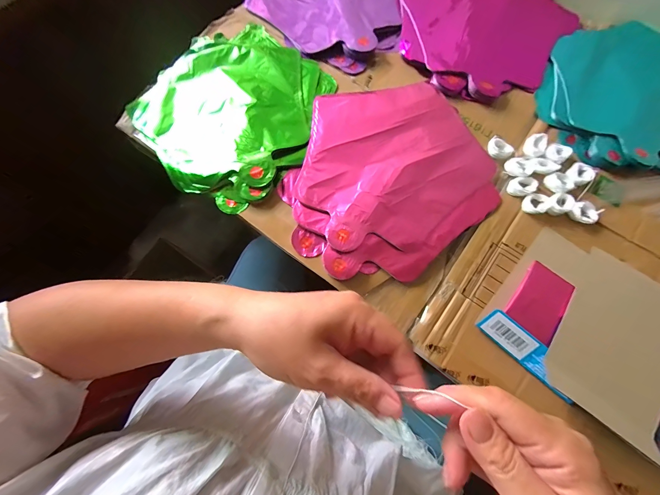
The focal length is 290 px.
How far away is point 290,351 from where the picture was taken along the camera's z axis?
170 mm

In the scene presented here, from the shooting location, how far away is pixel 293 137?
374mm

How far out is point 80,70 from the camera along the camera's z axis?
0.583m

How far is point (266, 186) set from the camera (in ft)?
1.154

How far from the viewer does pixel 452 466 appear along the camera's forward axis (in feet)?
0.560

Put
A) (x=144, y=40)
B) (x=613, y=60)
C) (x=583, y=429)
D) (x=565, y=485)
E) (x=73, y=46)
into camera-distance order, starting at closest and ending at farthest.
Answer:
(x=565, y=485)
(x=583, y=429)
(x=613, y=60)
(x=73, y=46)
(x=144, y=40)

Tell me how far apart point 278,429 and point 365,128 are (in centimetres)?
36.3

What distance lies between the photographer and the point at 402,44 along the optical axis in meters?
0.425

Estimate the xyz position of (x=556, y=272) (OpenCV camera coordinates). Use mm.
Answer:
(252, 28, 321)

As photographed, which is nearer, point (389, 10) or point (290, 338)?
point (290, 338)

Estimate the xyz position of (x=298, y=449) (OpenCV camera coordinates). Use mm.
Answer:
(-31, 200, 285)

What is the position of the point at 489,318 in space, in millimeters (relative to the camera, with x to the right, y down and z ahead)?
(166, 74, 300)

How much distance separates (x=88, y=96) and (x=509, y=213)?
824 mm

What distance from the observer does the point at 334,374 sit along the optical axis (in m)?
0.170

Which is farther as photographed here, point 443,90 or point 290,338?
point 443,90

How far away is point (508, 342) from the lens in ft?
0.983

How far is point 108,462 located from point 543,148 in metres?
0.524

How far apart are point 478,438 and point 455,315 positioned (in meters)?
0.179

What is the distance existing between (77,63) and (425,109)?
0.687 m

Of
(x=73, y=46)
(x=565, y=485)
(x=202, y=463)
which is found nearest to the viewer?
(x=565, y=485)

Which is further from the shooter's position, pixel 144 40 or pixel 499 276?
pixel 144 40

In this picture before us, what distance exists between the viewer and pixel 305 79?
1.342ft

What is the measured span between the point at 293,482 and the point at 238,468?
0.051 meters
